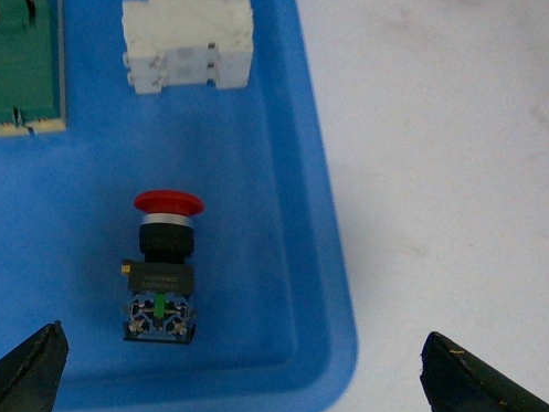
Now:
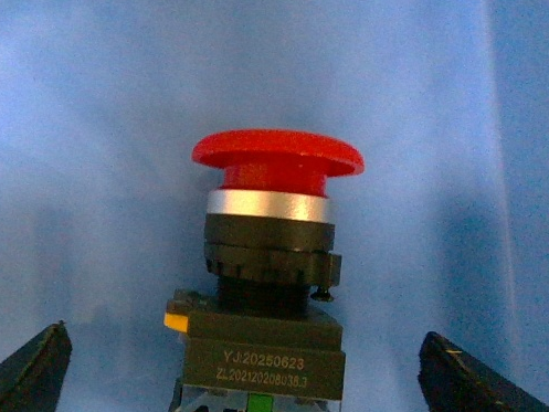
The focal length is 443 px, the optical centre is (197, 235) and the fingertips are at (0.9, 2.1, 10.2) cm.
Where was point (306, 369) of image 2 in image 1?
[178, 281]
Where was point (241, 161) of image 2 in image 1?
[153, 202]
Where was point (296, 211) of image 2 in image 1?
[175, 221]
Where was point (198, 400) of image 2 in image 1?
[134, 297]
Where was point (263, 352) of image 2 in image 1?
[160, 275]
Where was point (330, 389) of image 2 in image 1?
[187, 289]
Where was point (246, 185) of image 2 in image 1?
[155, 211]
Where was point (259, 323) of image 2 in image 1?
[158, 265]
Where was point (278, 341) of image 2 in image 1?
[167, 271]
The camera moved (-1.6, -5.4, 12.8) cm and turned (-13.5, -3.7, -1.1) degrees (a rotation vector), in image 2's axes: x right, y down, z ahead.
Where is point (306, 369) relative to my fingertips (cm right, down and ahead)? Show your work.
Same point in image 1: (178, 281)
Lens distortion: small
Without the rotation = (178, 281) rotated by (13.5, 3.7, 1.1) degrees = (207, 176)
Shift in y = 176 - 369 = -193 px
Pixels from centre = 176 - 235 = -59 px
Depth = (focal length × move down - pixels from centre × move ahead) / shift = (443 × (-5.4) - (-59) × 12.8) / (-193) = (-2392.2 - (-755.2)) / (-193) = -1637 / (-193) = 8.5 cm
Right of the camera = (x - centre x) × depth / focal length = (306 - 197) × 8.5 / 443 = 2.1 cm
Down from the camera = (y - centre y) × depth / focal length = (369 - 235) × 8.5 / 443 = 2.6 cm
Offset = (right, down, depth) - fingertips = (2.1, 2.6, 8.5) - (0.9, 2.1, 10.2) = (1.2, 0.5, -1.7) cm
Between the fingers? yes
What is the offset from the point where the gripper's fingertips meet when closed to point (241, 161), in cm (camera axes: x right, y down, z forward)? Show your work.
Same point in image 1: (153, 202)
Lens distortion: small
Without the rotation = (153, 202) rotated by (13.5, 3.7, 1.1) degrees = (182, 93)
Shift in y = 93 - 161 = -68 px
Pixels from centre = 93 - 235 = -142 px
Depth = (focal length × move down - pixels from centre × move ahead) / shift = (443 × (-5.4) - (-142) × 12.8) / (-68) = (-2392.2 - (-1817.6)) / (-68) = -574.6 / (-68) = 8.5 cm
Right of the camera = (x - centre x) × depth / focal length = (241 - 197) × 8.5 / 443 = 0.8 cm
Down from the camera = (y - centre y) × depth / focal length = (161 - 235) × 8.5 / 443 = -1.4 cm
Offset = (right, down, depth) - fingertips = (0.8, -1.4, 8.5) - (0.9, 2.1, 10.2) = (-0.1, -3.5, -1.7) cm
Between the fingers? no
